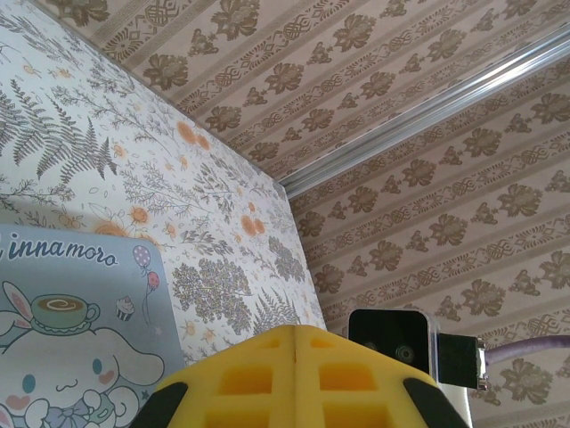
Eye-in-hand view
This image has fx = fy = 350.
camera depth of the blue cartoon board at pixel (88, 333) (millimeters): 196
